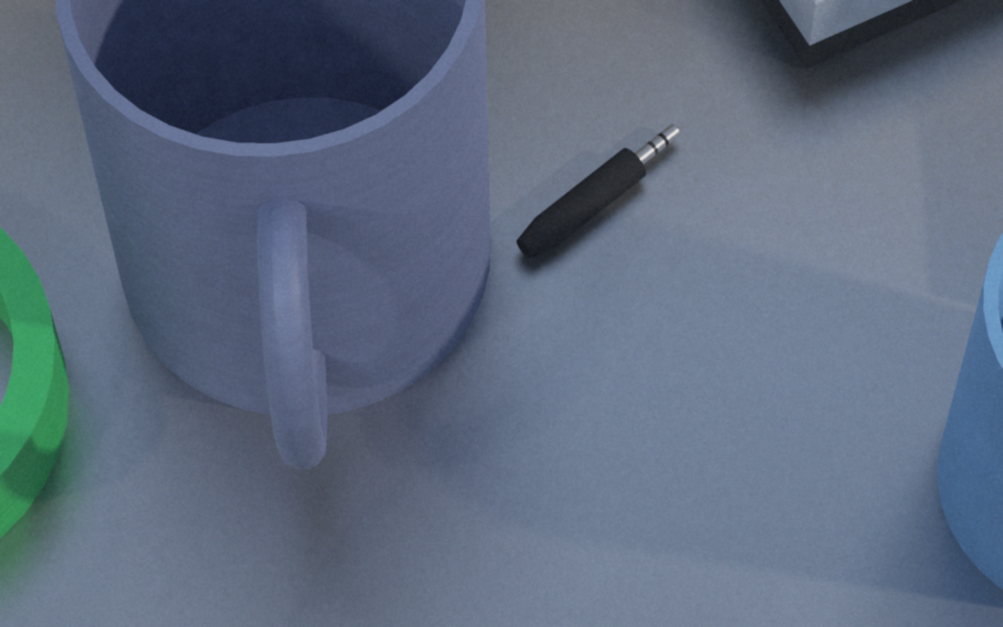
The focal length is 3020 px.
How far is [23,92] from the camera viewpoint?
73.4cm

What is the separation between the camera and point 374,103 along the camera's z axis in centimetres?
72.4

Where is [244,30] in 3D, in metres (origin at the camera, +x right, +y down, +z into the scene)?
(-0.060, -0.065, 0.699)

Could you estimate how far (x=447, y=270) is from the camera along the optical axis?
66.6 cm

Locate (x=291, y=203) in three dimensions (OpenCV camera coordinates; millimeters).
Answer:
(-42, -22, 607)

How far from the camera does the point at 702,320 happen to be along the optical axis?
0.702 metres

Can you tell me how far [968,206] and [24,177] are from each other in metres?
0.225

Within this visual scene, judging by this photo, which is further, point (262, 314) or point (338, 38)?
point (338, 38)

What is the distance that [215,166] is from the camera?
59.8cm

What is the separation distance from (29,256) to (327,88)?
0.081 metres

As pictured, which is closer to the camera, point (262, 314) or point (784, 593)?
point (262, 314)

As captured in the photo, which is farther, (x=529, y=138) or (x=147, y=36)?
(x=529, y=138)

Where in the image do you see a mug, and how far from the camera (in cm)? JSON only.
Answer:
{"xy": [291, 204], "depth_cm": 60.6}

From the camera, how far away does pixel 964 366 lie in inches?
25.25

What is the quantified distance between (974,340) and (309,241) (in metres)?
0.139

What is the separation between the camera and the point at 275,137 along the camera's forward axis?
0.722 metres

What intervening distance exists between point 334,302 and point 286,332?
0.159 feet

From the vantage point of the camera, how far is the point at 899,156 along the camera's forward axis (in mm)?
723
